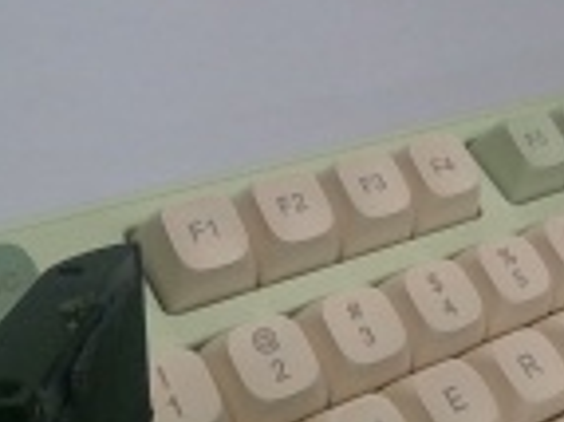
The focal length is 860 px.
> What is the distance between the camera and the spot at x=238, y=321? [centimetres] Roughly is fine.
15 centimetres
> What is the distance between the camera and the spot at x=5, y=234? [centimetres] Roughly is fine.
15 centimetres
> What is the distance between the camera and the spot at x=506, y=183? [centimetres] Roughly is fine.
19 centimetres
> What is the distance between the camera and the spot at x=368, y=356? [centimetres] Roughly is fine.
15 centimetres
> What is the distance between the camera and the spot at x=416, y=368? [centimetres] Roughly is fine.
15 centimetres
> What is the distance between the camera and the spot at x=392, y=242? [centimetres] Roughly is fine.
17 centimetres
